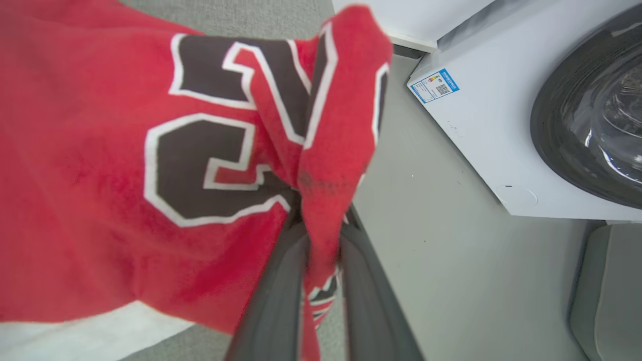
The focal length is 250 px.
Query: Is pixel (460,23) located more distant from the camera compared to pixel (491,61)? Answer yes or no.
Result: yes
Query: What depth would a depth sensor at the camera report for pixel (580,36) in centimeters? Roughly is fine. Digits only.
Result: 40
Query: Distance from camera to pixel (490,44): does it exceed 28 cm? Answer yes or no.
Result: yes
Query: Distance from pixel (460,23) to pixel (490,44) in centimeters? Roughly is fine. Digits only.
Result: 17
